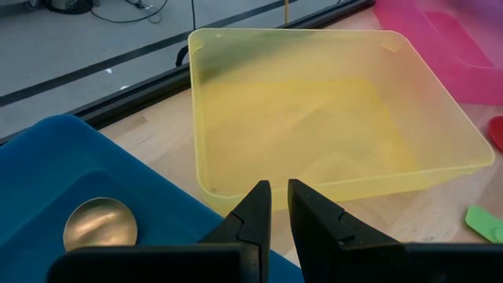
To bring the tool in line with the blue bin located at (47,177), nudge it left.
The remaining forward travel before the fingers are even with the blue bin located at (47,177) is 8 cm.
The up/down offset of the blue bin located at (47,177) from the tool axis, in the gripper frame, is 4 cm down.
